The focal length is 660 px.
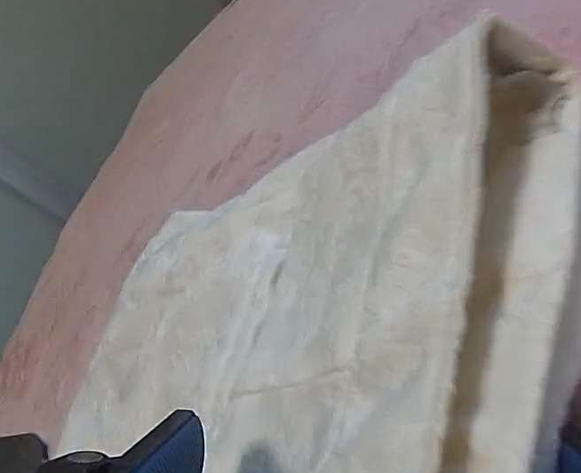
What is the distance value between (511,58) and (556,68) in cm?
1.3

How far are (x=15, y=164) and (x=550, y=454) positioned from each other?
1244 mm

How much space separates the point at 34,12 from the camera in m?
1.339

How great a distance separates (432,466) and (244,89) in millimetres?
468

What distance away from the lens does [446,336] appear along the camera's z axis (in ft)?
0.444

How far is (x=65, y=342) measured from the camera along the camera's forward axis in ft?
1.856

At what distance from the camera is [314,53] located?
0.463 m

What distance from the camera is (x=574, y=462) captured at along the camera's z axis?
0.105 m

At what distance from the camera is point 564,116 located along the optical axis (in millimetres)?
159

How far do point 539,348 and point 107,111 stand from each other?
1.363 metres

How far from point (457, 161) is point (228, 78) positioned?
48.7cm

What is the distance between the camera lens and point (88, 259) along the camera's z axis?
65.3cm

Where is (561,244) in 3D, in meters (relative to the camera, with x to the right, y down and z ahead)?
(0.058, 0.001, 0.135)

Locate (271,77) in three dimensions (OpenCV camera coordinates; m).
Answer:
(-0.016, -0.125, 0.514)

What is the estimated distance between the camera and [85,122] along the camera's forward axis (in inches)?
52.66

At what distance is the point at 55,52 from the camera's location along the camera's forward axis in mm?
1341

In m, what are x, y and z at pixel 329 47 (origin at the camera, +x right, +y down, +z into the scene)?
(0.025, -0.131, 0.446)

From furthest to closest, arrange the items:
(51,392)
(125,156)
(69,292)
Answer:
(125,156) → (69,292) → (51,392)

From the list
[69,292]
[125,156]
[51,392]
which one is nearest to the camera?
[51,392]

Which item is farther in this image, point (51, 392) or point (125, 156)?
point (125, 156)

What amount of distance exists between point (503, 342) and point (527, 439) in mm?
23
